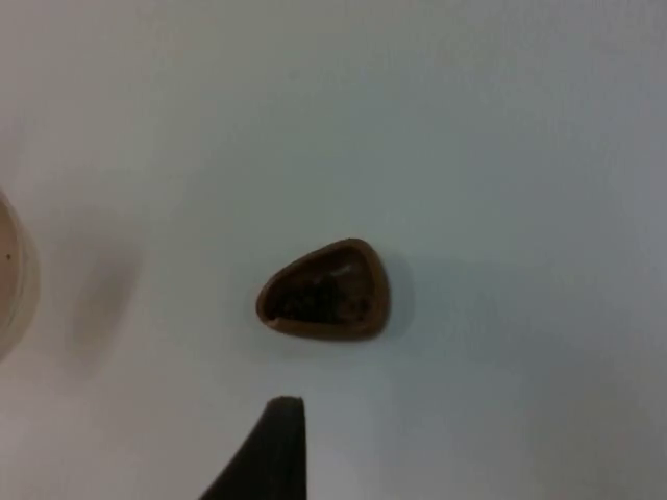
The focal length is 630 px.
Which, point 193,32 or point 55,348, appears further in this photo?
point 193,32

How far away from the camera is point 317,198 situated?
506mm

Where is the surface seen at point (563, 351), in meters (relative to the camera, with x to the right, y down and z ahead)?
(0.146, 0.053, 0.406)

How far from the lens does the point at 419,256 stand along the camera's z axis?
1.511 feet

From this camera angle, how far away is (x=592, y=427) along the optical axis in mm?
380

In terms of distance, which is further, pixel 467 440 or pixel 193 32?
pixel 193 32

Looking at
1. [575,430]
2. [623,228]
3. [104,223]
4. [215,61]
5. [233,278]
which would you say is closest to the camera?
[575,430]

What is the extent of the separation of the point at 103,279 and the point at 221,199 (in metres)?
0.114

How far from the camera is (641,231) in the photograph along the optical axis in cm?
43.3

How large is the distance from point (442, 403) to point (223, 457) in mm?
148

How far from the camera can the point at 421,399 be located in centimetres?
41.1

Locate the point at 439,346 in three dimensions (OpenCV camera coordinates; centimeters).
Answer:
(7.2, 5.2, 42.5)

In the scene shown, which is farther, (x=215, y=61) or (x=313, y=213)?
(x=215, y=61)

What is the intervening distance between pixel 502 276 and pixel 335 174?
0.524ft

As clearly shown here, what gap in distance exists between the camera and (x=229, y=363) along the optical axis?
1.487ft

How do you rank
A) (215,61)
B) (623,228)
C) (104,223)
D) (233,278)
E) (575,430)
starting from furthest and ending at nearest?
1. (215,61)
2. (104,223)
3. (233,278)
4. (623,228)
5. (575,430)

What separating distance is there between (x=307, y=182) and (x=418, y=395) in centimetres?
19.8

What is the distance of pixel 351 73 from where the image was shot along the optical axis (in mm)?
563

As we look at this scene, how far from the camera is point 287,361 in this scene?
17.48 inches

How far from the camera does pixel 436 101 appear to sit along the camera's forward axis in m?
0.526

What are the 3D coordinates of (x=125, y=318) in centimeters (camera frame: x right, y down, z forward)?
(-15.9, 3.9, 49.1)

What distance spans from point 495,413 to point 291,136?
0.284 m

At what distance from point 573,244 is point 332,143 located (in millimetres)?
208
